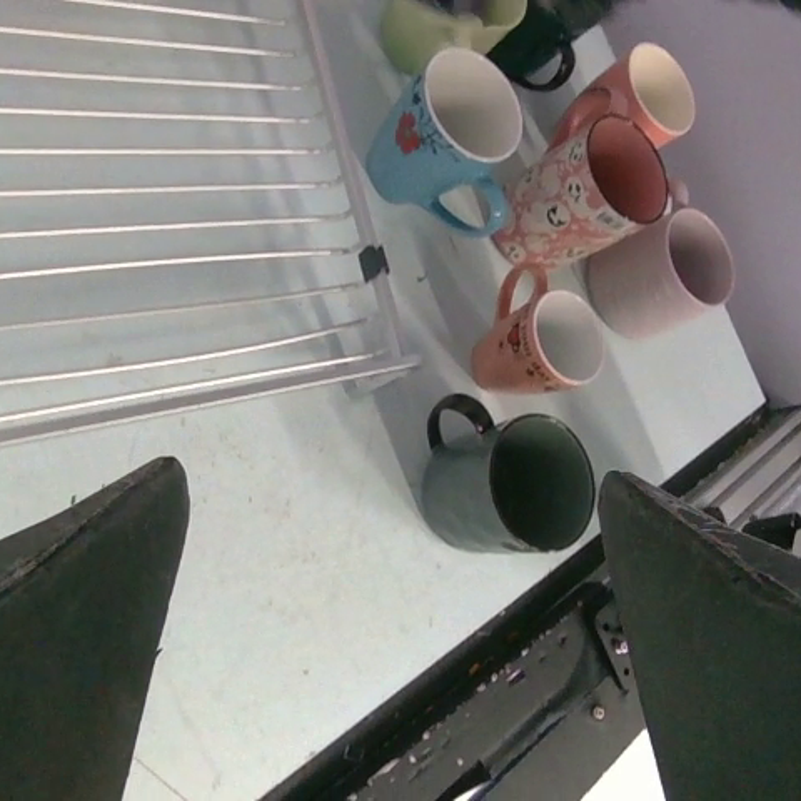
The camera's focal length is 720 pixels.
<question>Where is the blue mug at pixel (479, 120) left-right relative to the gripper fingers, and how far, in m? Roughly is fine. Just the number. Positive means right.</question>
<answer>+0.06</answer>
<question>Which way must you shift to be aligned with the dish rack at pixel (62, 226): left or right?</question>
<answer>left</answer>
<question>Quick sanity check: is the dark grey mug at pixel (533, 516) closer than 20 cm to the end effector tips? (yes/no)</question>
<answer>no</answer>
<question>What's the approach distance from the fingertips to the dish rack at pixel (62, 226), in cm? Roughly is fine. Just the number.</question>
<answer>27</answer>
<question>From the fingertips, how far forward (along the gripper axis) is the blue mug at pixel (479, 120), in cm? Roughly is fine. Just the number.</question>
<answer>41</answer>
